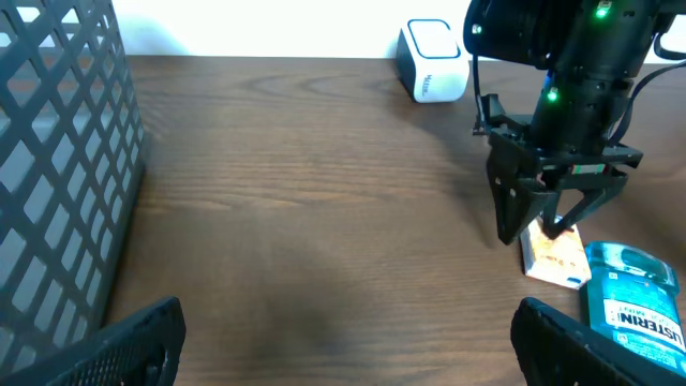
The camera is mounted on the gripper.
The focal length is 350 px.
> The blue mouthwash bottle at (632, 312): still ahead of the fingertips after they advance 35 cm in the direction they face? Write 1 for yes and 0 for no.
0
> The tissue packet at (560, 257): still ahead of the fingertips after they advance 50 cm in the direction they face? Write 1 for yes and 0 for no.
0
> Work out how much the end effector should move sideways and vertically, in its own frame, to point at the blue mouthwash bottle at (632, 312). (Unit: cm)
Right 23.7 cm; down 14.1 cm.
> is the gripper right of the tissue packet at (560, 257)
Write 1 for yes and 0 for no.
0
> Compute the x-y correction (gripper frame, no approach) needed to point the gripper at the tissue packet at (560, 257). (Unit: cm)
Right 20.4 cm; down 12.7 cm.
